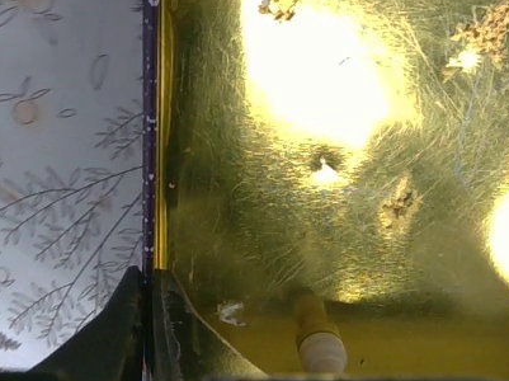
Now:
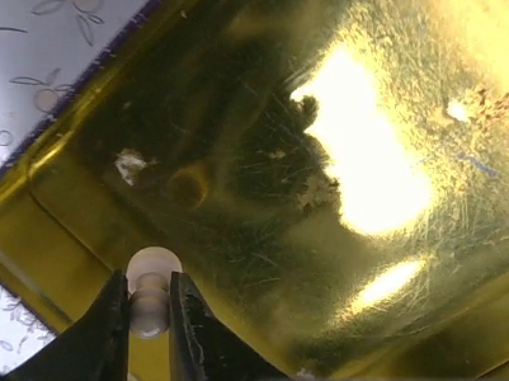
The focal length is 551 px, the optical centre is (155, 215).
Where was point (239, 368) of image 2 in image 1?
on the gripper
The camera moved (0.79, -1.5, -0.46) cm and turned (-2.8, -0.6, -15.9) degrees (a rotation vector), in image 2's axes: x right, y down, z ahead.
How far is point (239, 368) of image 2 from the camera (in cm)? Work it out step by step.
Same point in image 1: it moves with the camera, so can't triangulate
Depth ≈ 8.2 cm
